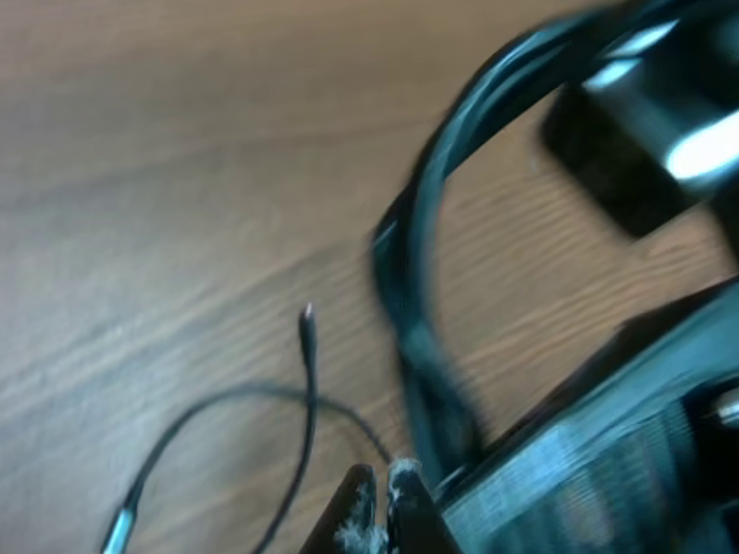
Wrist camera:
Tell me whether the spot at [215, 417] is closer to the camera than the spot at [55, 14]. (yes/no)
yes
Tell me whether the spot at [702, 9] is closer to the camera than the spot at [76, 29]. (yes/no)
yes
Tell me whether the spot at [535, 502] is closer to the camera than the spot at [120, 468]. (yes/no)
yes
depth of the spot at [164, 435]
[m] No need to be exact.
0.34 m
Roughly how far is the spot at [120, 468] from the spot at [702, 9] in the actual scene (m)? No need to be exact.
0.34 m
